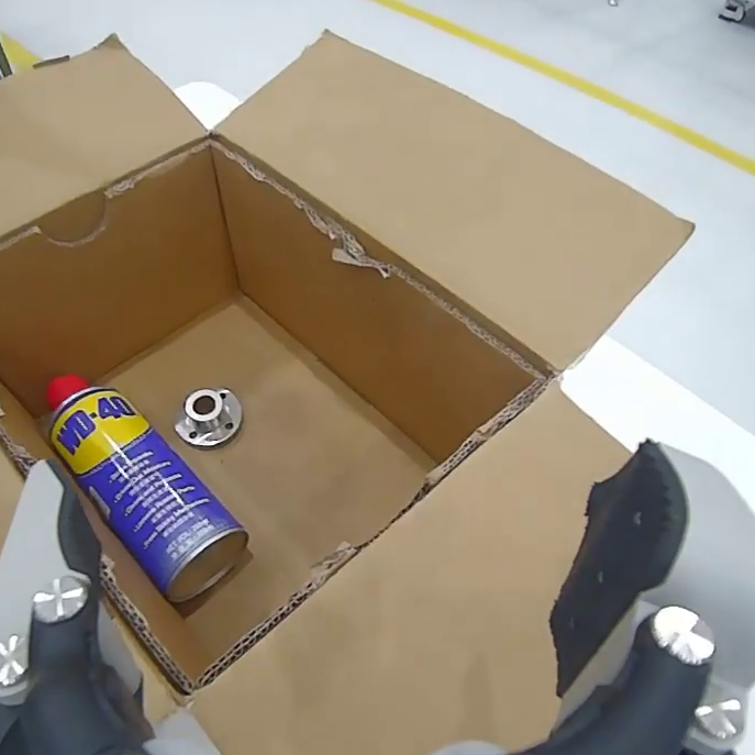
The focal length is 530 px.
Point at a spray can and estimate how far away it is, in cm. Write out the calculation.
Location: (141, 489)
Opposite edges: (100, 511), (174, 451)
Size in the image = sqrt((174 - 100)^2 + (511 - 451)^2) = 95 px
True size: about 6.0 cm
Distance = focal length * true size / size in the image = 530 * 6.0 / 95 = 33.5 cm
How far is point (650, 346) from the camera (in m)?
1.310
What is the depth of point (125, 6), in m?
2.198
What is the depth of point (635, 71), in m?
2.019
